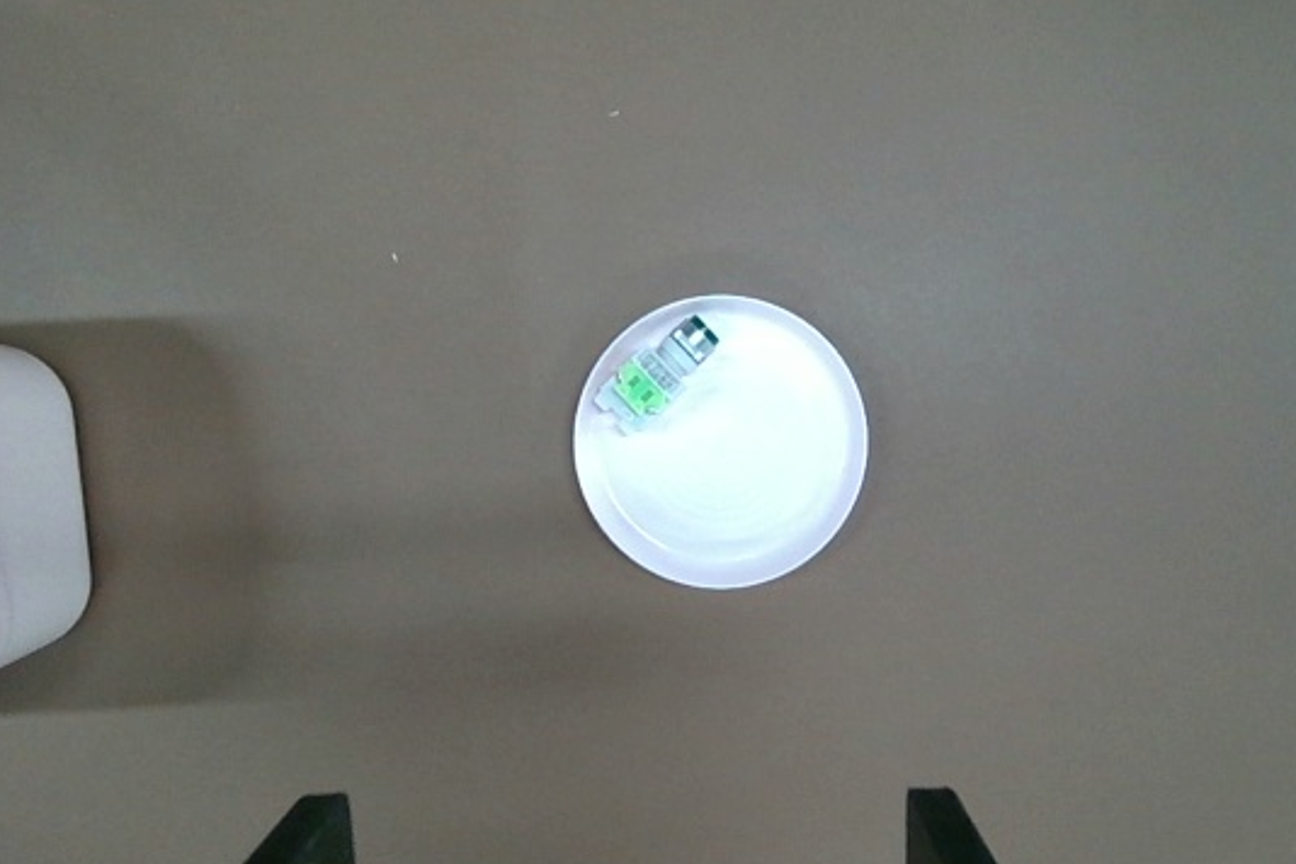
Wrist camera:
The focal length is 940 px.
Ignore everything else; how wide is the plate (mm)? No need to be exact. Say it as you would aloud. One hundred eighty-six millimetres.
